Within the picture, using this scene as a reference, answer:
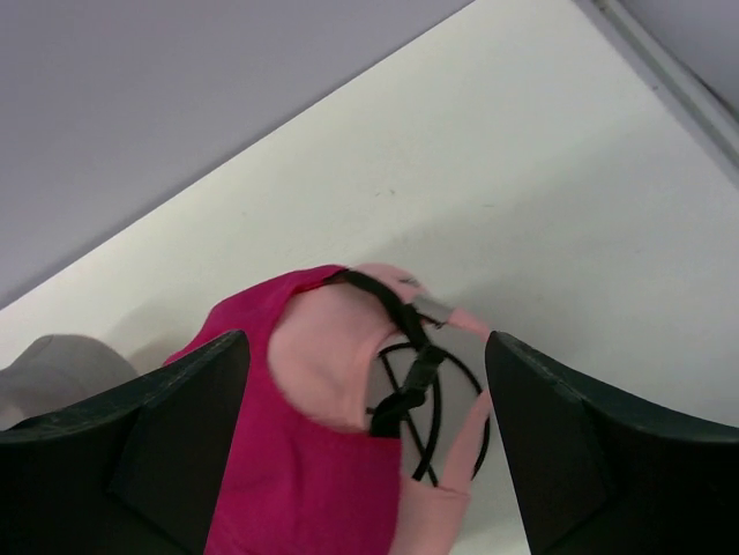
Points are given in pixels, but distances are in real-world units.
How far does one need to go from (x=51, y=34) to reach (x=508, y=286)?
47.9cm

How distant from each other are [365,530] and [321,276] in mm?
120

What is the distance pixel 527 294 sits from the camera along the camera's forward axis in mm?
410

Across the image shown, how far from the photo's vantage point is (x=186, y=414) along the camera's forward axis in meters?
0.10

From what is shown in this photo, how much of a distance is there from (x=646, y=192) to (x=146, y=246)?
597 mm

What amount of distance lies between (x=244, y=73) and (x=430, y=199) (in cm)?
25.7

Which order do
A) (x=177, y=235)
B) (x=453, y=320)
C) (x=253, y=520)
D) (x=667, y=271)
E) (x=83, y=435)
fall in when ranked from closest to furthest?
(x=83, y=435), (x=253, y=520), (x=453, y=320), (x=667, y=271), (x=177, y=235)

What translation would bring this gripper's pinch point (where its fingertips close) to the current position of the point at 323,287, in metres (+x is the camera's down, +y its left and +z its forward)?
(-0.013, 0.019, 0.087)

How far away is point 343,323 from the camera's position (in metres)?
0.22

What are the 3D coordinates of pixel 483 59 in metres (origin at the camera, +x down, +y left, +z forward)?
(-0.238, -0.128, 0.497)

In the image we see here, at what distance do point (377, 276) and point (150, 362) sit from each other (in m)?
0.44

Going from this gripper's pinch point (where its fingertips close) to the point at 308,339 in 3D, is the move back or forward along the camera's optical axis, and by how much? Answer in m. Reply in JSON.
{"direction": "forward", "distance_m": 0.061}

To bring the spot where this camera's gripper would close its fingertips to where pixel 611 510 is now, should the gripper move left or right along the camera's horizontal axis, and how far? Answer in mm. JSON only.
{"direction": "right", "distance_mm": 42}

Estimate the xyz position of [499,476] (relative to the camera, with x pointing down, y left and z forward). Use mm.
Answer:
(167, -110, 377)

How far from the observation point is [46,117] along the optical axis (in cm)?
48.0

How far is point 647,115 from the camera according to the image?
412 mm

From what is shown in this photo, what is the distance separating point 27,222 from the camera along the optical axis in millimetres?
596

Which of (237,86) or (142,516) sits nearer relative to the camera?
(142,516)

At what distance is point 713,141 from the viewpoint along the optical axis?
0.39m

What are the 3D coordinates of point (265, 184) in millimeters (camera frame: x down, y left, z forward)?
(-115, 128, 571)

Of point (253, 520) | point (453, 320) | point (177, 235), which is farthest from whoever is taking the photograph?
point (177, 235)

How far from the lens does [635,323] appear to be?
0.37 meters

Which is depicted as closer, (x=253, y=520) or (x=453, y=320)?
(x=253, y=520)

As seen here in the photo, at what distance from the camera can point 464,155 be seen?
1.553 feet

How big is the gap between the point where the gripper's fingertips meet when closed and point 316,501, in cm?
8.9

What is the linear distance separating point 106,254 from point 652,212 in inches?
26.70
